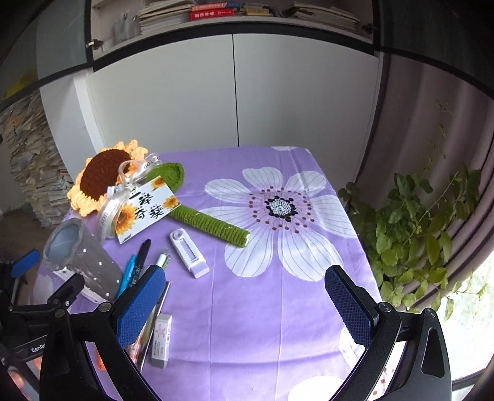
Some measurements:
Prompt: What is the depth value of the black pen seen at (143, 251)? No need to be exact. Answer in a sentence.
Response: The range from the camera to the black pen seen at (143, 251) is 23 cm.

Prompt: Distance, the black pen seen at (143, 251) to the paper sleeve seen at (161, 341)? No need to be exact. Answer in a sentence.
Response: Taking depth into account, the black pen seen at (143, 251) and the paper sleeve are 13 cm apart.

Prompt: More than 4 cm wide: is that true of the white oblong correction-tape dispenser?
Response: No.

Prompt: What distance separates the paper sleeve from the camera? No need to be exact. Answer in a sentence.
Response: In this image, the depth of the paper sleeve is roughly 15 cm.

